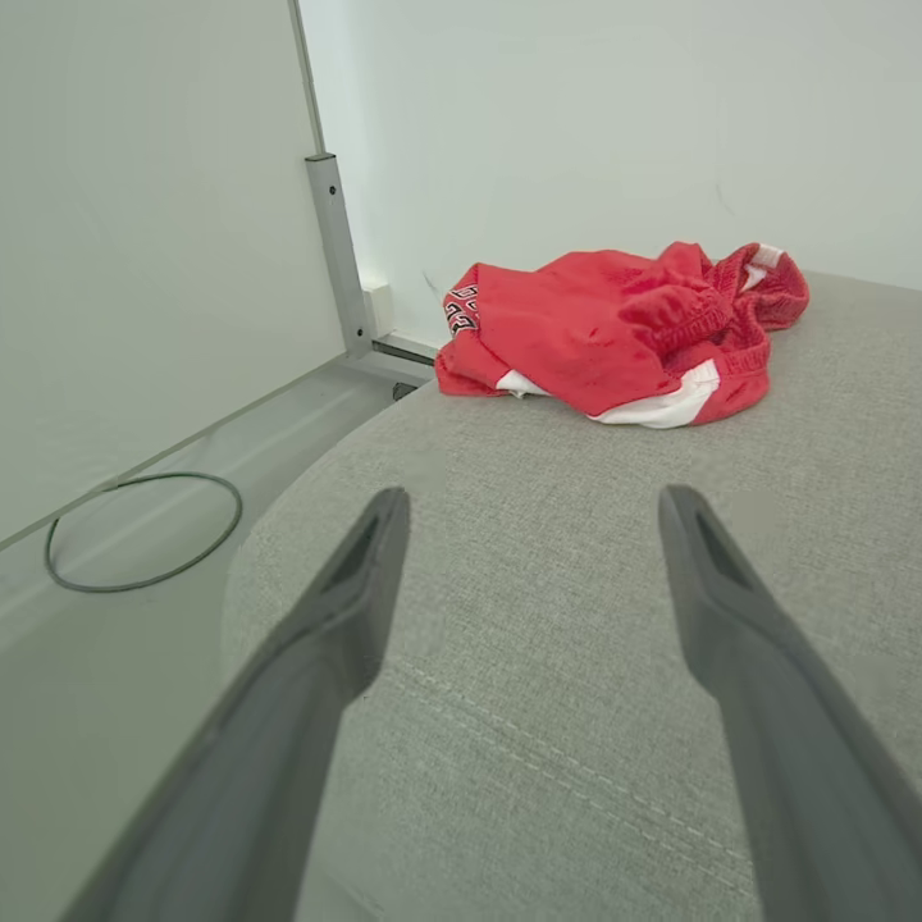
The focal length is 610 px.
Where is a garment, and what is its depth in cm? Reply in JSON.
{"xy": [617, 332], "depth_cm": 30.7}
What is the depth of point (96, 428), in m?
0.683
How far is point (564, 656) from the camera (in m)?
0.225
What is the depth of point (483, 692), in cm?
22.1
